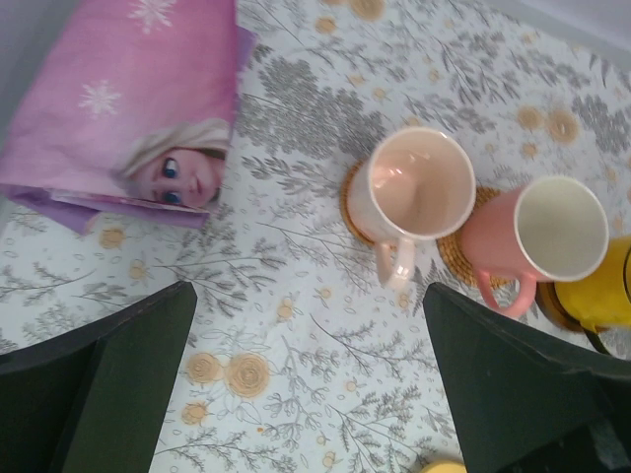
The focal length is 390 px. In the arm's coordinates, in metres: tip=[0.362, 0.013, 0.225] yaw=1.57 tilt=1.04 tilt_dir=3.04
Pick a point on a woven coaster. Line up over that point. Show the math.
Woven coaster: pixel (450, 248)
Where the gripper would land: (275, 297)
Error right in the picture ≈ 0.174 m
Error up in the picture ≈ 0.048 m
Picture right, in the arm's axes = (cos(yaw), sin(yaw)) = (cos(1.57), sin(1.57)) = (0.001, 1.000)
Picture up, in the arm's axes = (-sin(yaw), cos(yaw)) = (-1.000, 0.001)
Move = error right · picture right + error up · picture up = 0.174 · (0.001, 1.000) + 0.048 · (-1.000, 0.001) = (-0.048, 0.174) m
Goal = tip + move = (0.362, 0.013) + (-0.048, 0.174) = (0.314, 0.187) m
Length of the move = √((-0.048)² + 0.174²) = 0.180 m
Lined up already (within 0.02 m)? 0.180 ≥ 0.02, so no
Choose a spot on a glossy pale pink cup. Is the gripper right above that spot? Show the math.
Glossy pale pink cup: pixel (542, 231)
Where the gripper would land: (275, 297)
Error right in the picture ≈ 0.232 m
Error up in the picture ≈ 0.057 m
Picture right, in the arm's axes = (cos(yaw), sin(yaw)) = (cos(1.57), sin(1.57)) = (0.001, 1.000)
Picture up, in the arm's axes = (-sin(yaw), cos(yaw)) = (-1.000, 0.001)
Move = error right · picture right + error up · picture up = 0.232 · (0.001, 1.000) + 0.057 · (-1.000, 0.001) = (-0.057, 0.232) m
Goal = tip + move = (0.362, 0.013) + (-0.057, 0.232) = (0.305, 0.245) m
Length of the move = √((-0.057)² + 0.232²) = 0.239 m
Lined up (within 0.02 m)? 0.239 ≥ 0.02, so no
